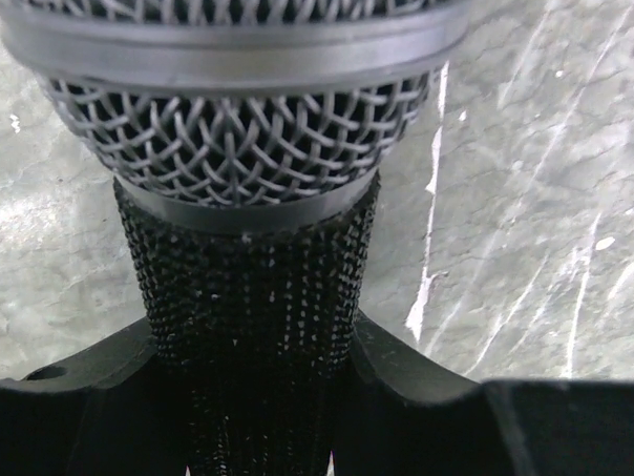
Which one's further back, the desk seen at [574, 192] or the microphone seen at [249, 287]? The desk
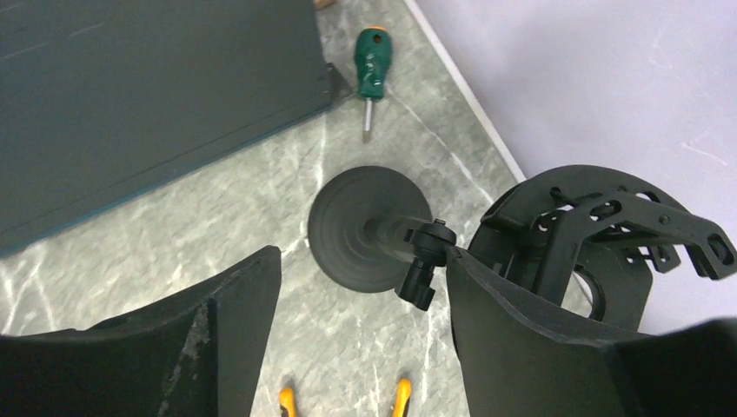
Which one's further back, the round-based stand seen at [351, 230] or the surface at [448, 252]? The round-based stand seen at [351, 230]
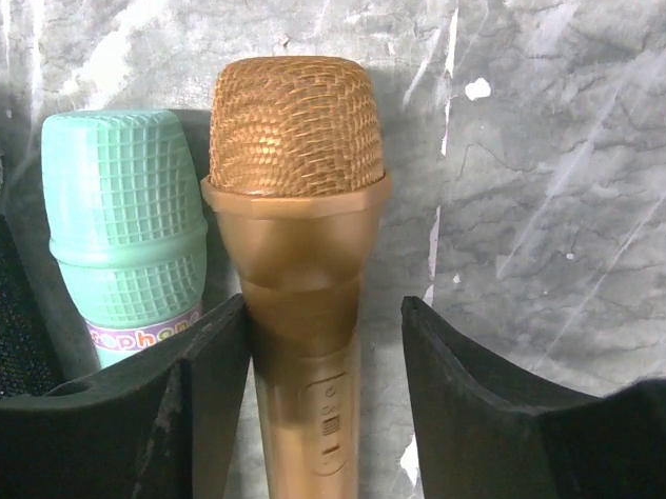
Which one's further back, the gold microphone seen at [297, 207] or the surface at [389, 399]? The surface at [389, 399]
